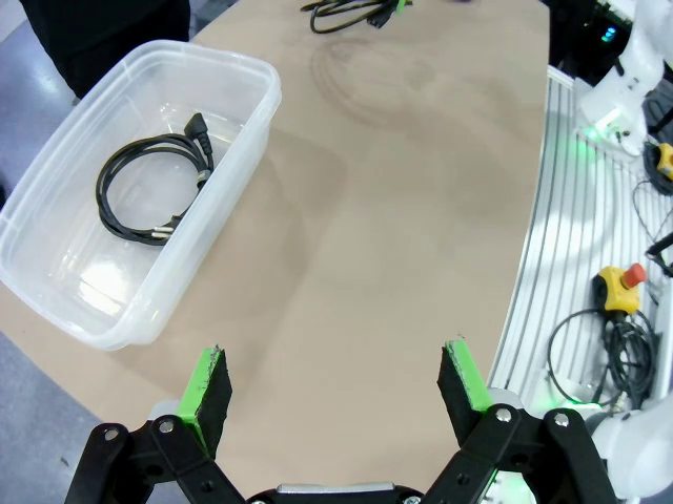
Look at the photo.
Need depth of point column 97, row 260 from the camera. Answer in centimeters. 38.3 cm
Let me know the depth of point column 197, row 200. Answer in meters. 0.306 m
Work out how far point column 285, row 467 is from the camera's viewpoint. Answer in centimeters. 33.7 cm
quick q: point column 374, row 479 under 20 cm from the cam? no
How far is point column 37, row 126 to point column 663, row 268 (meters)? 2.608 m
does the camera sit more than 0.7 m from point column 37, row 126 yes
